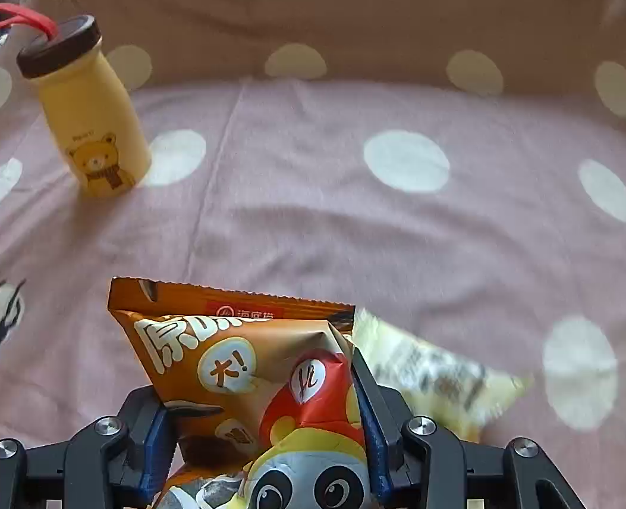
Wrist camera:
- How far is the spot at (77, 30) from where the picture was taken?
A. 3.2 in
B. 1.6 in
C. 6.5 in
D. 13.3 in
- C
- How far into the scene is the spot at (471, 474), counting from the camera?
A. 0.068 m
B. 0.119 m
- A
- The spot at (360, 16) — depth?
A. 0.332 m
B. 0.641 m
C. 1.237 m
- A
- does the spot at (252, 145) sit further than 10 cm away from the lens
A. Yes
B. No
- A
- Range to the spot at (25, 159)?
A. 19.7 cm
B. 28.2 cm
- B
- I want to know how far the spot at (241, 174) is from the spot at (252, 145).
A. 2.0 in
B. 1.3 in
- B
